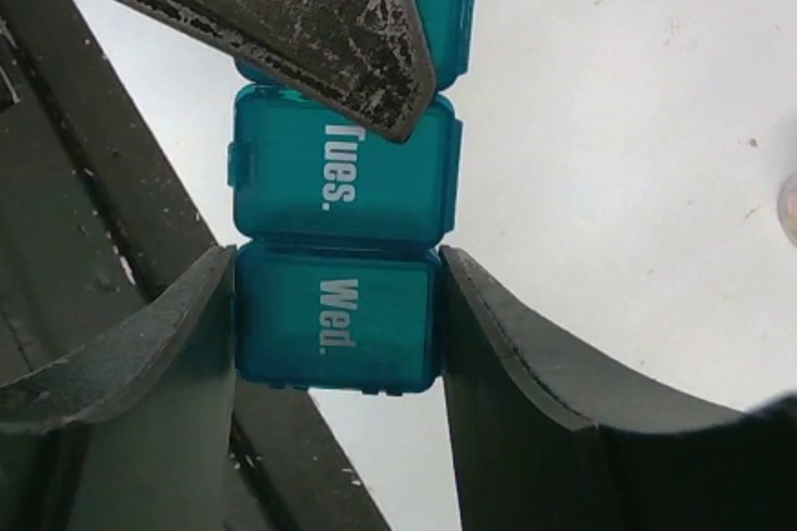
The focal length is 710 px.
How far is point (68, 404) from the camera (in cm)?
7.1
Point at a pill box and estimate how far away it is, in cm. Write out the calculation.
Location: (326, 319)
Edge pixels: (333, 386), (342, 251)
Span in pixels = √((342 − 333)² + (386 − 251)²) = 135 px
True span ≈ 2.6 cm
Distance = focal length × true span ÷ span in pixels = 710 × 2.6 ÷ 135 = 13.7 cm
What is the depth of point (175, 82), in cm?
37.3
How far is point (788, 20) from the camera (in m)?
0.371
